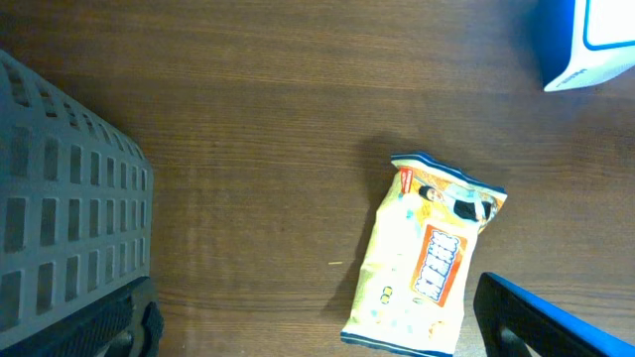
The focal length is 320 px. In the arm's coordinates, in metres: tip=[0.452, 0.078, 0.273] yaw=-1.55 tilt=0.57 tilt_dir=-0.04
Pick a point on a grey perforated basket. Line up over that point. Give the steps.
Grey perforated basket: pixel (75, 170)
Spot straight below the gripper: (307, 235)
Error right in the picture ≈ -0.149 m
Error up in the picture ≈ 0.049 m
Picture right, in the arm's axes = (cos(yaw), sin(yaw)) = (cos(-1.55), sin(-1.55)) = (0.021, -1.000)
Picture up, in the arm's axes = (-sin(yaw), cos(yaw)) = (1.000, 0.021)
Move = error right × picture right + error up × picture up = -0.149 × (0.021, -1.000) + 0.049 × (1.000, 0.021) = (0.046, 0.150) m
New position = tip + move = (0.452, 0.078) + (0.046, 0.150) = (0.498, 0.228) m
Distance to move = √(0.046² + 0.150²) = 0.157 m
Lined up before moving (within 0.02 m)? 0.157 ≥ 0.02, so no
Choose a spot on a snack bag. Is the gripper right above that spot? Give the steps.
Snack bag: pixel (440, 206)
Spot straight below the gripper: (307, 235)
Error right in the picture ≈ 0.138 m
Error up in the picture ≈ 0.033 m
Picture right, in the arm's axes = (cos(yaw), sin(yaw)) = (cos(-1.55), sin(-1.55)) = (0.021, -1.000)
Picture up, in the arm's axes = (-sin(yaw), cos(yaw)) = (1.000, 0.021)
Move = error right × picture right + error up × picture up = 0.138 × (0.021, -1.000) + 0.033 × (1.000, 0.021) = (0.036, -0.137) m
New position = tip + move = (0.452, 0.078) + (0.036, -0.137) = (0.488, -0.059) m
Distance to move = √(0.036² + (-0.137)²) = 0.142 m
Lined up (within 0.02 m)? 0.142 ≥ 0.02, so no
